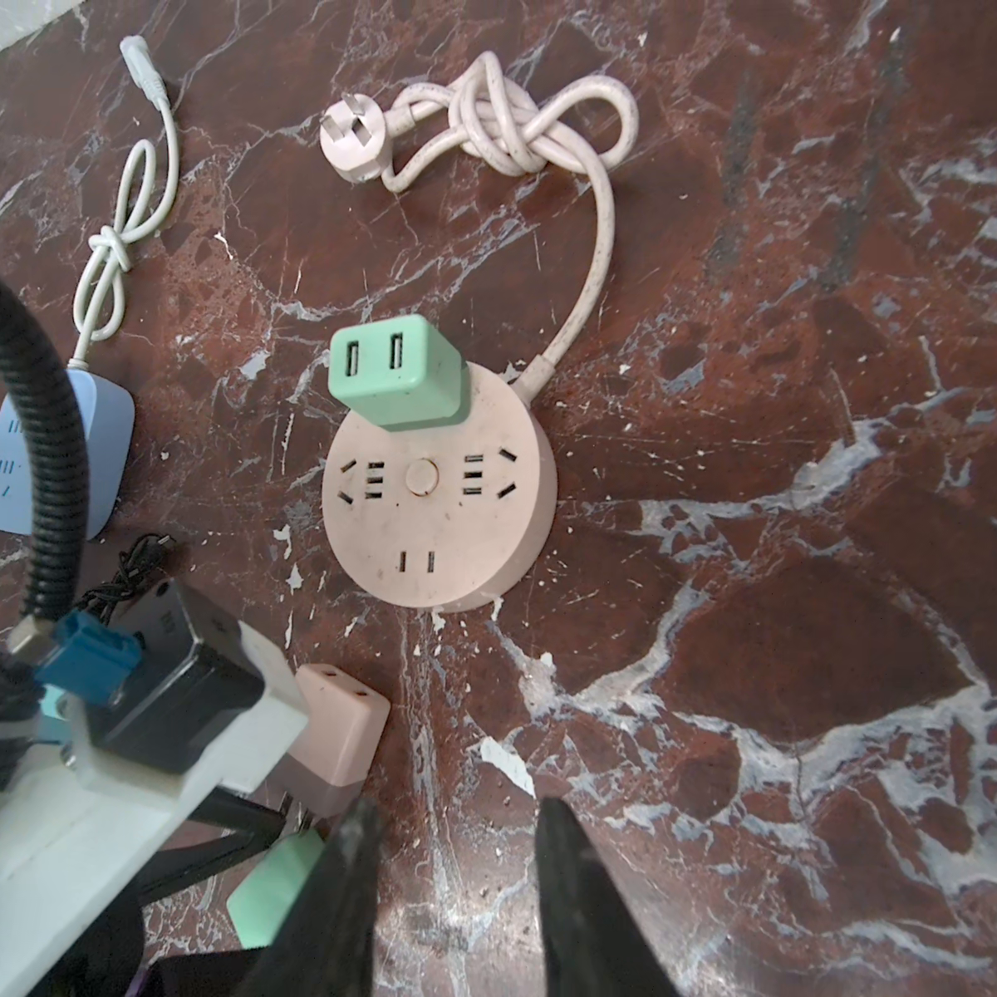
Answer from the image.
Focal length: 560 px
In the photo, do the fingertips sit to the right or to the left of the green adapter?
right
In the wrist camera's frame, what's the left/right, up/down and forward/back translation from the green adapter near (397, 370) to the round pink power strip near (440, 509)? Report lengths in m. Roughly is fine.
right by 0.01 m, then down by 0.05 m, then forward by 0.03 m
